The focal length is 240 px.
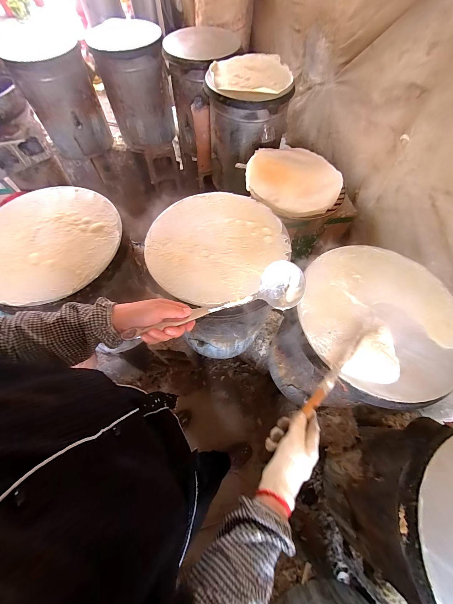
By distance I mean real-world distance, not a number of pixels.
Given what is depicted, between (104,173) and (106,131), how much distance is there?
36.9cm

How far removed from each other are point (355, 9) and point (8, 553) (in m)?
1.565

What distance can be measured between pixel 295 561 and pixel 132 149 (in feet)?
7.673

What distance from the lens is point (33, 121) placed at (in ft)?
5.359

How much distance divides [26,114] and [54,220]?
5.268ft

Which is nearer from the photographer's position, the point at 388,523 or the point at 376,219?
the point at 388,523

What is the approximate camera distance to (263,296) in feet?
1.649

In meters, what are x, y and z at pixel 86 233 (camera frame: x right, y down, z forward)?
(-0.385, -0.190, 0.671)

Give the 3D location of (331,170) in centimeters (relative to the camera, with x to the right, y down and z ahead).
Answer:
(44.9, -56.1, 103.5)

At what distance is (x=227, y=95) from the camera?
1039 millimetres

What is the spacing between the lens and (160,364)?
54.65 inches

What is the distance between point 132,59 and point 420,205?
5.184ft

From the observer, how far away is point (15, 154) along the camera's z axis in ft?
5.477

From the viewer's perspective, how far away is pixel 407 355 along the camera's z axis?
520 mm

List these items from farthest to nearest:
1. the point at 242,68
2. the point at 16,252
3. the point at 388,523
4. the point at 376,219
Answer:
the point at 242,68, the point at 376,219, the point at 16,252, the point at 388,523

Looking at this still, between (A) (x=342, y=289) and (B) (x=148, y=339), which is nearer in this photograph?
(B) (x=148, y=339)

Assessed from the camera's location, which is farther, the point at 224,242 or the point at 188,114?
the point at 188,114

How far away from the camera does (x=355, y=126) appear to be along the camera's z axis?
105.2cm

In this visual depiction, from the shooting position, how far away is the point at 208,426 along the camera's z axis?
4.370 ft

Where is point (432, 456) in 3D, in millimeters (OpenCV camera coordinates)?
(379, 285, 448)

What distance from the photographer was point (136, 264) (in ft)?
2.673

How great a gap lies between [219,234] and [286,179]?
53.3cm

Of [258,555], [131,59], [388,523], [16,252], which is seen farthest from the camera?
[131,59]
